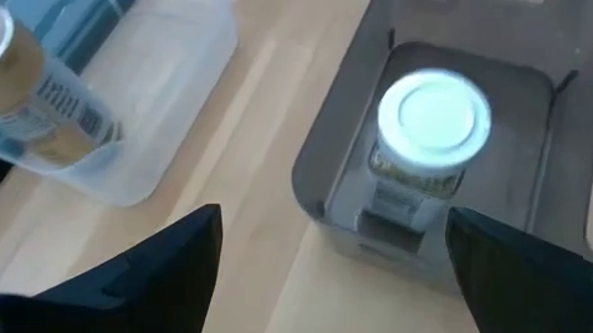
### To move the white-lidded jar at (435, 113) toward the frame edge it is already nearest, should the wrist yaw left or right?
left

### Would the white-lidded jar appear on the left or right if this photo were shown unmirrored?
right

